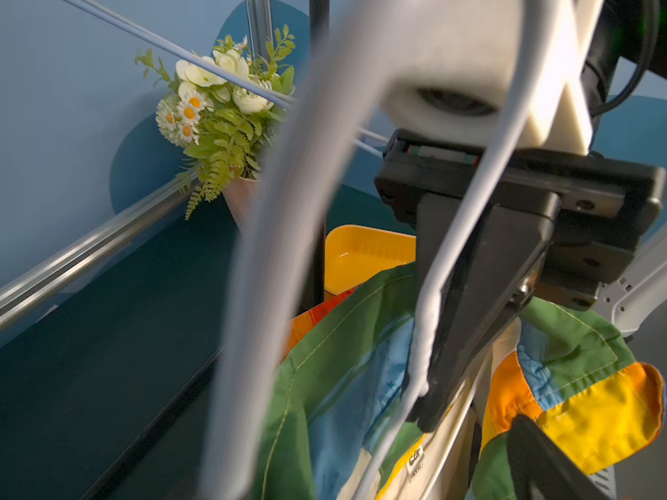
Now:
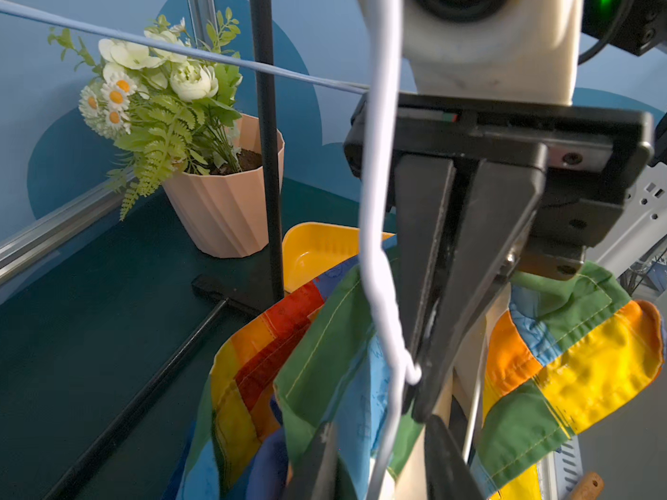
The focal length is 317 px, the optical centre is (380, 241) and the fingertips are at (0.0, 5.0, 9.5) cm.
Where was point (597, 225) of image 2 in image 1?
[609, 266]
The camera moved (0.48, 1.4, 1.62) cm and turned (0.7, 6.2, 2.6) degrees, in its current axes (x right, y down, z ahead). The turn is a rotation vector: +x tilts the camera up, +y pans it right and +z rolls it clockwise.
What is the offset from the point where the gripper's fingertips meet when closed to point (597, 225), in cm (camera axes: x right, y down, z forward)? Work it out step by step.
In image 1: (609, 266)
Lens distortion: small, but non-square pixels can throw off triangulation
Depth by eye ≈ 11.8 cm
Right of the camera = (x − centre x) × depth ÷ focal length = (597 − 380) × 11.8 ÷ 317 = 8.1 cm
Down from the camera = (y − centre y) × depth ÷ focal length = (225 − 241) × 11.8 ÷ 317 = -0.6 cm
From the fingertips = (right, down, depth) − fingertips = (8.1, -0.6, 11.8) − (0.0, 5.0, 9.5) = (8.1, -5.6, 2.3) cm
Between the fingers? no
